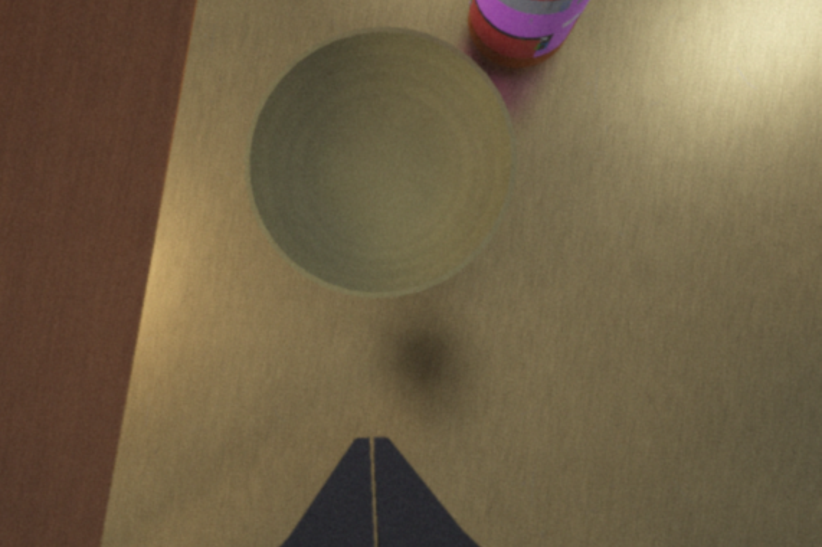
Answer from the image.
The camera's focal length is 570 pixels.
quick check: the point at 304,33 left or right of the tool tip
left
Is the point at 539,231 found on the right side of the jaws from the camera's view? Write 1 for yes and 0 for no.
1
Robot, how far up or down in your own frame do you need to shift to line up with the point at 304,33? Report lengths in inches. No need to be exact. Number only. Positive means up.
2
Measured only along the gripper's pointing direction, how far away from the fingertips is the point at 304,33? Report lengths in inches. No need to be exact. Number only.
11
Tell me how much farther the gripper must advance to line up with the point at 539,231. Report lengths in inches. No need to be exact. Number only.
8
